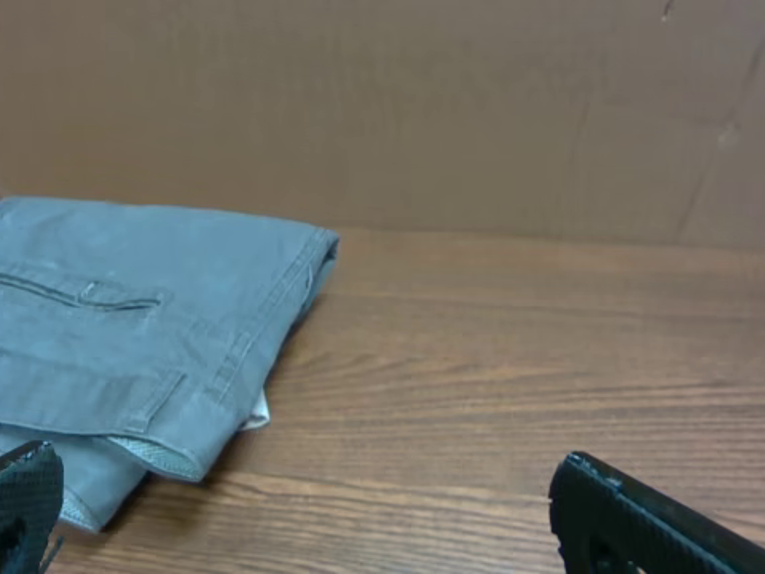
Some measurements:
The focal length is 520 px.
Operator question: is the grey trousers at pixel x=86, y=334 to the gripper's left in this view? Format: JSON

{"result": true}

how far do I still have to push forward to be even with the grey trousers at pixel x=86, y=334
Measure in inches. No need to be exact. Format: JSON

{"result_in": 8}

